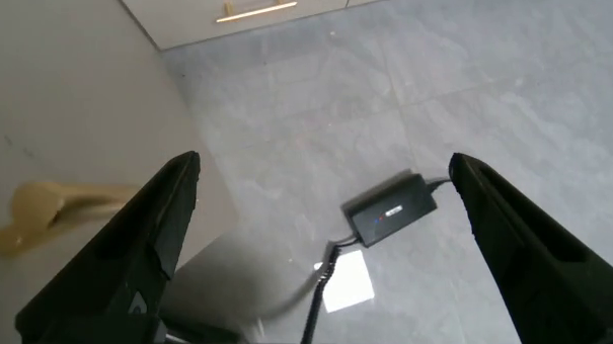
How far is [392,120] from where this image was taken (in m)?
0.84

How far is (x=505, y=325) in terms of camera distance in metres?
0.84

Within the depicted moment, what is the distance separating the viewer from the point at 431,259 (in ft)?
2.69

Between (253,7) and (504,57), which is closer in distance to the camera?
(253,7)

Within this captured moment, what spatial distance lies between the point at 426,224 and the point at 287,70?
0.51 meters

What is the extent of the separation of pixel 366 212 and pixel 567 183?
0.55 m

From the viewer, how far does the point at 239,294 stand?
78.2 cm

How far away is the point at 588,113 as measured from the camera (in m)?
0.88

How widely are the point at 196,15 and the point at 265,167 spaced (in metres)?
0.35

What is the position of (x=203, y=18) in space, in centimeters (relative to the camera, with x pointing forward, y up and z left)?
(63.1, 29.5, 19.9)

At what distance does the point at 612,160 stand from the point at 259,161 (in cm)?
92.0

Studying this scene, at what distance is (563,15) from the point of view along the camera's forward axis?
896mm

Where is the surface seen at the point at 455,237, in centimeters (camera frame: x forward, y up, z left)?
(82.7, -16.1, -36.7)

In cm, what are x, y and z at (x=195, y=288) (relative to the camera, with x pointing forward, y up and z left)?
(77.3, -27.2, 26.0)

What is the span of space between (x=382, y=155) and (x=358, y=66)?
234 millimetres

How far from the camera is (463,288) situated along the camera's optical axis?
2.710 ft

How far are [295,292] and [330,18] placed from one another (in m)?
0.69

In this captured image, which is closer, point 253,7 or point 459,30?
point 253,7

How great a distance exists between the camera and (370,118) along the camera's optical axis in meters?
0.83

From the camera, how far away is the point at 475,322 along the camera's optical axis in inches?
32.57

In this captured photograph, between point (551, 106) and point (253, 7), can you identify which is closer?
point (253, 7)
